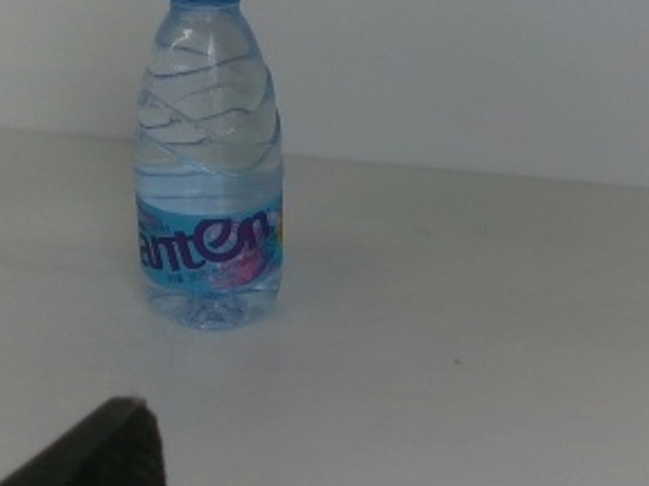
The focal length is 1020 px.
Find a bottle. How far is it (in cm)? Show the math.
Pixel: (206, 134)
Endpoints: (136, 141), (279, 141)
Size in pixels = 279 − 136 = 143 px
Actual size ≈ 6.3 cm
Depth = focal length × actual size / size in pixels = 1020 × 6.3 / 143 = 44.9 cm
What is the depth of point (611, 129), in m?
0.652
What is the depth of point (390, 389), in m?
0.447
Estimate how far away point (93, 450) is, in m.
0.099
